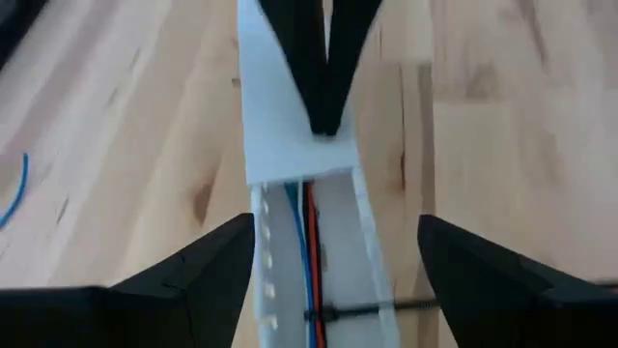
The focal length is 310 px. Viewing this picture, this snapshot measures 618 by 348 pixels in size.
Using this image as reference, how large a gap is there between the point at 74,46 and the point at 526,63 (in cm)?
37.7

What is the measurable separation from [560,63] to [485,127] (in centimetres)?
7.2

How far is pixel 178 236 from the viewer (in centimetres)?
19.1

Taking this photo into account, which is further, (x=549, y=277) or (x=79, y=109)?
(x=79, y=109)

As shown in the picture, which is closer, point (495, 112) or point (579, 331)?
point (579, 331)

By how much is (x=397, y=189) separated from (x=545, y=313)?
0.126 m

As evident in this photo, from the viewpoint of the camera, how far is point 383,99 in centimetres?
21.2

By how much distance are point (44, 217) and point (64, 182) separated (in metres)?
0.026

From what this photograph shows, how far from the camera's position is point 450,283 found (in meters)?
0.087

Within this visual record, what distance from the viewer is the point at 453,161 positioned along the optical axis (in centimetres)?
18.5

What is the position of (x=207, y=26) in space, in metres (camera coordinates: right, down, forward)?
(-0.092, -0.133, 0.274)

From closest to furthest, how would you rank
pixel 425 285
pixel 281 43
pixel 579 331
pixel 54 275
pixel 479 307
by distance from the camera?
1. pixel 579 331
2. pixel 479 307
3. pixel 281 43
4. pixel 425 285
5. pixel 54 275

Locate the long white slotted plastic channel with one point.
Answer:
(289,126)

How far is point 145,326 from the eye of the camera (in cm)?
4.7

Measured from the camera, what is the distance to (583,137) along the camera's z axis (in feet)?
0.589

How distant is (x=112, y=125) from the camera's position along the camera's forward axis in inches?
9.42

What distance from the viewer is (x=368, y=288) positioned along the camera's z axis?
0.529 ft

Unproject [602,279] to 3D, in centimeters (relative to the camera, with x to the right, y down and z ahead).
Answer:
(13.9, 4.9, 14.8)
